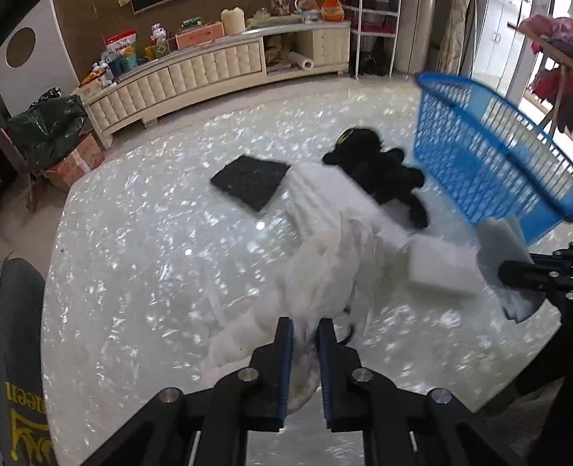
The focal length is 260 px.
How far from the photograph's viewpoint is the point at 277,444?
161mm

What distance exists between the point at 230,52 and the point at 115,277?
1.421 m

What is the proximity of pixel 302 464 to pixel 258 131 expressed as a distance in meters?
0.448

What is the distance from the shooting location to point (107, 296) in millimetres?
253

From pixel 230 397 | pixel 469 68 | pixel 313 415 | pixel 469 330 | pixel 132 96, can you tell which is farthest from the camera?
pixel 469 68

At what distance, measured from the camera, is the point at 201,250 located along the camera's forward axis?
0.279m

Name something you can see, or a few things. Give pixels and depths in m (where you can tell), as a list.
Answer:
- long cream cabinet [182,80]: 1.212 m
- blue cloth [505,248]: 0.136 m
- shiny table [140,244]: 0.293 m
- fluffy white cloth [326,265]

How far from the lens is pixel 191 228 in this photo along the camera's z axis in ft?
0.980

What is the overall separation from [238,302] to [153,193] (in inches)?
8.85

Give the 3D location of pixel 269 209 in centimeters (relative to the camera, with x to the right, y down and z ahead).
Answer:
(-2.0, -2.8, 30.4)

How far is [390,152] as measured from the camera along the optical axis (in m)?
0.301

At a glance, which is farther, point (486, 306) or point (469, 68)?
point (469, 68)

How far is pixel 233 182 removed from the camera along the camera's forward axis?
0.324m

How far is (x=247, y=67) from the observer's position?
129.9cm

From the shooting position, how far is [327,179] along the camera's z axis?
261mm

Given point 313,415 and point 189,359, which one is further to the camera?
point 189,359

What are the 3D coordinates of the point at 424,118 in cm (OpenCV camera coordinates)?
(17.8, -15.7, 28.2)

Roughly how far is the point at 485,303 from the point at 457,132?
0.639 feet
